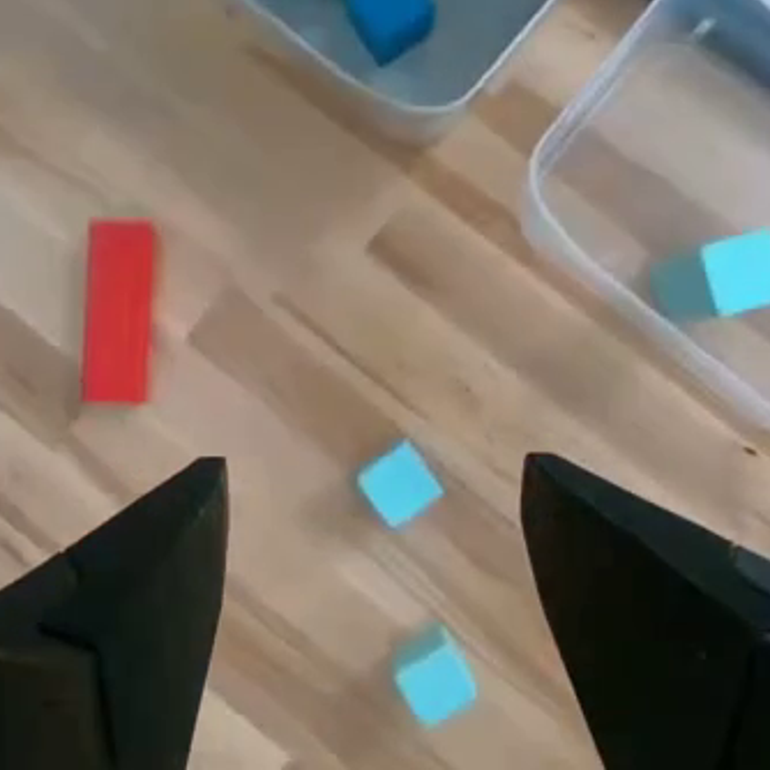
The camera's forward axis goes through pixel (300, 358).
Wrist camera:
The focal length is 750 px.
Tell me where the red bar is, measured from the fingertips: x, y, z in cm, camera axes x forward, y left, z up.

(26.6, 10.9, 4.4)

